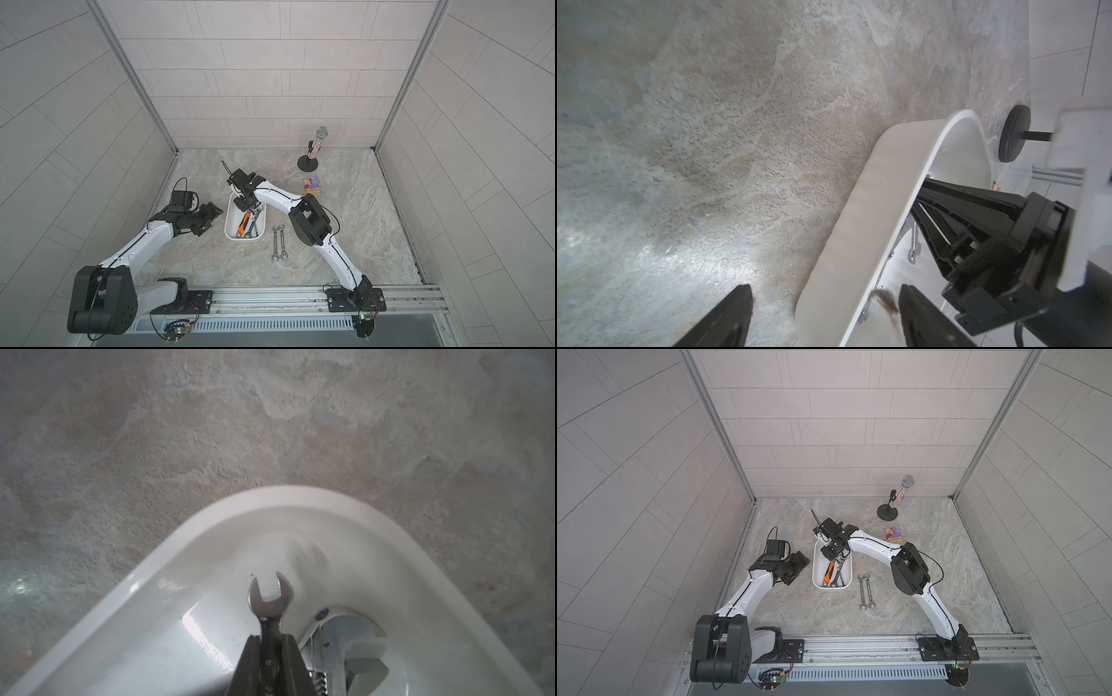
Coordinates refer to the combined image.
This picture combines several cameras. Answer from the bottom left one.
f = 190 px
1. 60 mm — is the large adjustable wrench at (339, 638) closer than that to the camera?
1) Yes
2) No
2) No
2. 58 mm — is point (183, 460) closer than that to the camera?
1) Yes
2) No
2) No
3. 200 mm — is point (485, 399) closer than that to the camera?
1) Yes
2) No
1) Yes
